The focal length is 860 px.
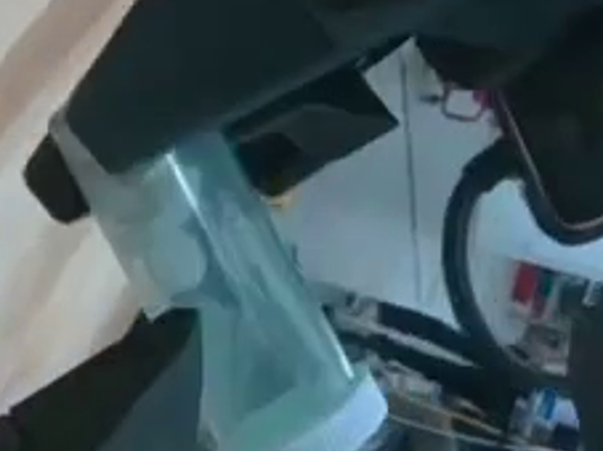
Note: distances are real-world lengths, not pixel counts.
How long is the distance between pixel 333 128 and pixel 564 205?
5.4 cm

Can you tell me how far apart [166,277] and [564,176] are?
104 millimetres

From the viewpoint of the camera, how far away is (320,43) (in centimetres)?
12.1

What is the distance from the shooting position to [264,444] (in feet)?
0.400

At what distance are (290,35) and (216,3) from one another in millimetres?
11

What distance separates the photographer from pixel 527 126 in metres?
0.191

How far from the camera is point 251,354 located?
4.78 inches

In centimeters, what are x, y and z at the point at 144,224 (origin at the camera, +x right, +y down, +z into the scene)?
(-2.1, 0.0, 11.9)

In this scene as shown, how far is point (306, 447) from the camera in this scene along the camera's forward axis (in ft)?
0.398

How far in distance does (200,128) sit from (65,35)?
331 mm

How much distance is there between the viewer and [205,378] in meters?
0.122

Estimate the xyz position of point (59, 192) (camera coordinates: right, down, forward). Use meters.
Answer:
(-0.037, -0.005, 0.133)

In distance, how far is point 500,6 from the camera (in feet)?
0.437

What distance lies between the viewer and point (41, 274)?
18.03 inches

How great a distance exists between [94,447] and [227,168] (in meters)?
0.060

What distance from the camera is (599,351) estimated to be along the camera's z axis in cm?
9.9

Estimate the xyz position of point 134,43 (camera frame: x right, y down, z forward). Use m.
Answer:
(-0.023, -0.025, 0.117)
